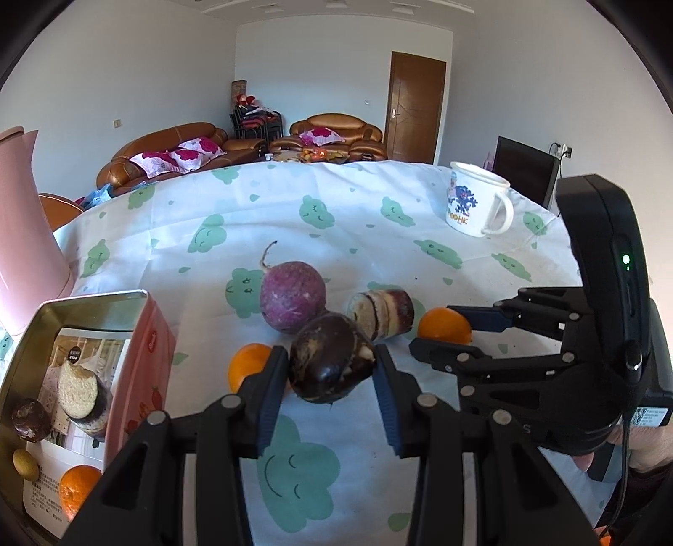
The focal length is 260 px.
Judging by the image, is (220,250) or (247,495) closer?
(247,495)

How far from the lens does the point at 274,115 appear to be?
10.895 ft

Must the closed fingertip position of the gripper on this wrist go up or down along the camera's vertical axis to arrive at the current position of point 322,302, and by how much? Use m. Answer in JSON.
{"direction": "up", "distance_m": 0.025}

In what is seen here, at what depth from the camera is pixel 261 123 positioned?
3150 mm

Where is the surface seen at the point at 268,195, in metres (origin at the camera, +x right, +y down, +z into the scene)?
(-0.085, -0.126, 0.333)

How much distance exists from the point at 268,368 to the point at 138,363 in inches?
3.37

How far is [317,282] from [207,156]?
9.363 feet

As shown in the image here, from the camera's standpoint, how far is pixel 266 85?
10.492 feet

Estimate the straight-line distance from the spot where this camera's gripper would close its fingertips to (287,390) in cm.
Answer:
4.4

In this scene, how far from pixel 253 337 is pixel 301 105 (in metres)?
4.398

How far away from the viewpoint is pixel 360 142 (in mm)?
3081

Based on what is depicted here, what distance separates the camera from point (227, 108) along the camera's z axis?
10.655ft

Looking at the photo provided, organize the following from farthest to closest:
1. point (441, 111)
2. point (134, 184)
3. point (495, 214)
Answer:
point (441, 111), point (134, 184), point (495, 214)

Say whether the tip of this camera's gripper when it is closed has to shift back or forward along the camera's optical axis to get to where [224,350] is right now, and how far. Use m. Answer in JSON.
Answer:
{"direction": "forward", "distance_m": 0.039}

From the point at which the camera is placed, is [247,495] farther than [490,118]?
No

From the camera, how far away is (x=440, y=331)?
0.529 ft

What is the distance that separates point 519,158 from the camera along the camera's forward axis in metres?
1.231

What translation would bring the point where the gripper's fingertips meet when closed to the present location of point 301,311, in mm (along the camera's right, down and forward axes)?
(-17, -20, 30)

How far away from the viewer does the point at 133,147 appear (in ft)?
5.525

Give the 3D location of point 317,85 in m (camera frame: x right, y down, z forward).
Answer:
(-0.192, -3.197, 3.154)

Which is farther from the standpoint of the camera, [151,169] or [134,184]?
[151,169]

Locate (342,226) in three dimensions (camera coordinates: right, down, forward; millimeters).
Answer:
(17, -78, 323)

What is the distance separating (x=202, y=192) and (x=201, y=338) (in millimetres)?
225

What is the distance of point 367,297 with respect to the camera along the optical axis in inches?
6.75

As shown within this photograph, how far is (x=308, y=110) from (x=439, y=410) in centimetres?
445.0

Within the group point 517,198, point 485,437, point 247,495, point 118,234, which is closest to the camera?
point 485,437

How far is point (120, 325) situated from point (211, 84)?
4291 millimetres
